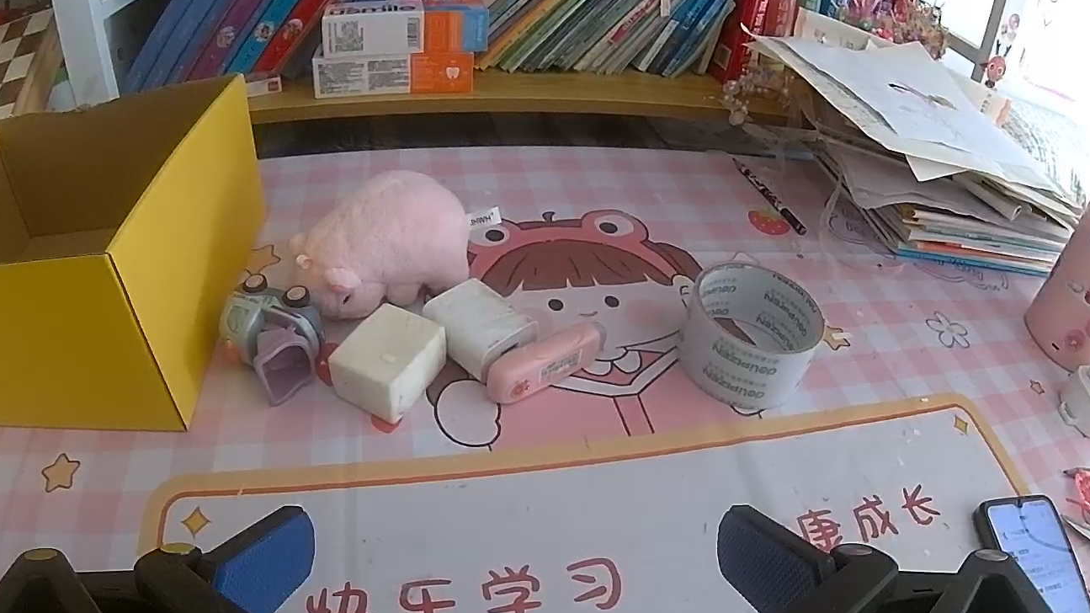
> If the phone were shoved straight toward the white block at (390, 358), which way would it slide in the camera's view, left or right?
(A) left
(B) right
A
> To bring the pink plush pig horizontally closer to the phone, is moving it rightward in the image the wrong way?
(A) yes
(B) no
B
